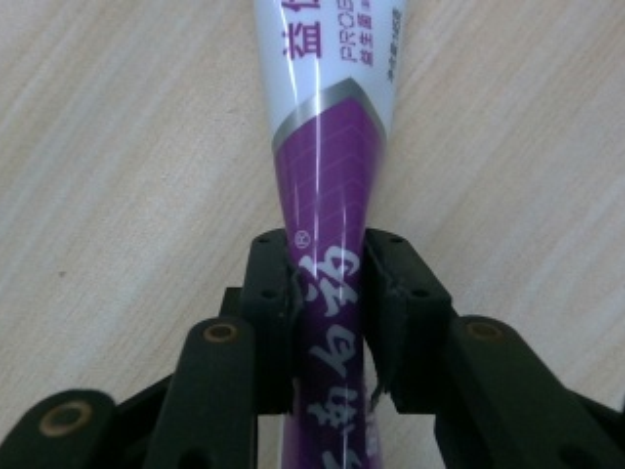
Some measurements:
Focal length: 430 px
Can you see whether the spot at [16, 243] or the spot at [301, 141] is farther from the camera? Answer: spot at [16, 243]
Can you see whether the spot at [325, 213] or the spot at [110, 88] is farther from the camera? Answer: spot at [110, 88]
What's the camera depth reading for the spot at [444, 24], in centimeters? Number only. Answer: 11.5
Compute the depth of the spot at [502, 127] in camera coordinates. Use centimeters. Number only. Answer: 11.7
Is the gap between the camera and the spot at [573, 200] smaller than 30 cm? Write 1 for yes and 0 for no. Answer: 1
